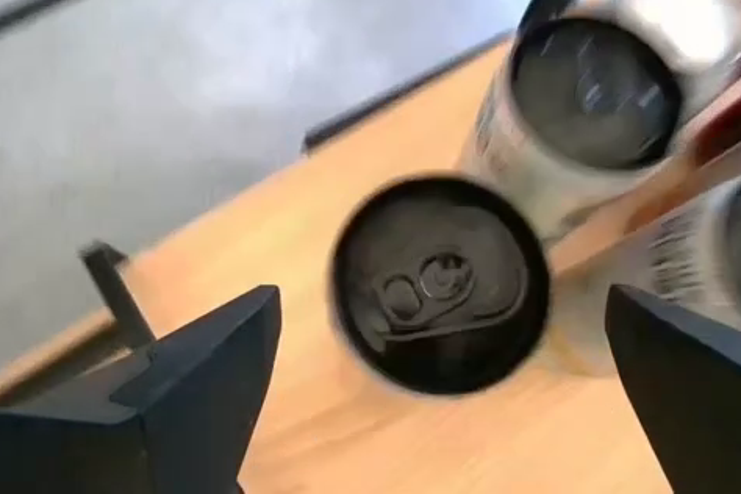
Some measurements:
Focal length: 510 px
> What distance lies between the dark-topped can at (436, 304) and the tips of the gripper, in inches?
0.4
